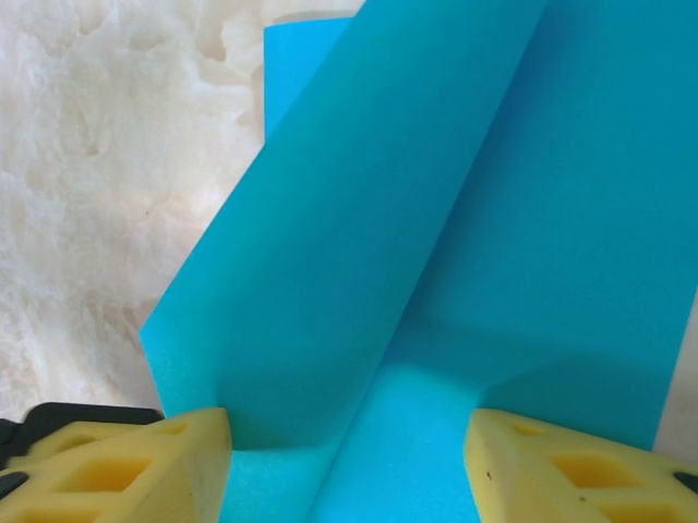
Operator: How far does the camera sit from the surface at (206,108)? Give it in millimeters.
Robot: 125 millimeters.
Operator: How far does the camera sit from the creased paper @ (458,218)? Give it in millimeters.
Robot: 85 millimeters.
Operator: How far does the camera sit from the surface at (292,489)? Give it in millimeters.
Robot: 110 millimeters.
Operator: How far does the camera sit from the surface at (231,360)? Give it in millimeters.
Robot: 85 millimeters.
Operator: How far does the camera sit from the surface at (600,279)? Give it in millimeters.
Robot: 73 millimeters.
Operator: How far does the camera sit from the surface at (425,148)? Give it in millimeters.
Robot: 74 millimeters.
